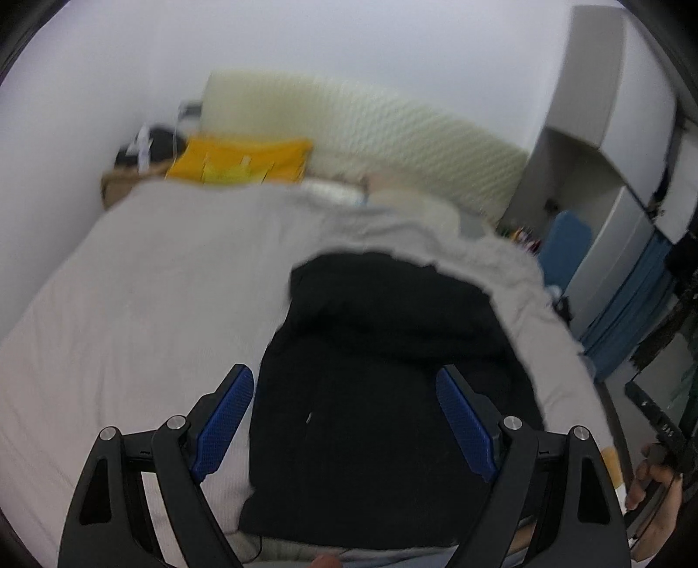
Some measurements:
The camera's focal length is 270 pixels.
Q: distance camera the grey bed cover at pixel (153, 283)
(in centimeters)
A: 52.7 cm.
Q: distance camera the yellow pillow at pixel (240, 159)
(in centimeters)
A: 104.3 cm.
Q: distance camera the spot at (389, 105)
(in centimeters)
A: 104.6 cm.
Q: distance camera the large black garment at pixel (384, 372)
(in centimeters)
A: 48.9 cm.
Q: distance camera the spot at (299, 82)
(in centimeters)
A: 96.7 cm.
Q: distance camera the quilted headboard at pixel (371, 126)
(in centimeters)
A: 111.6 cm.
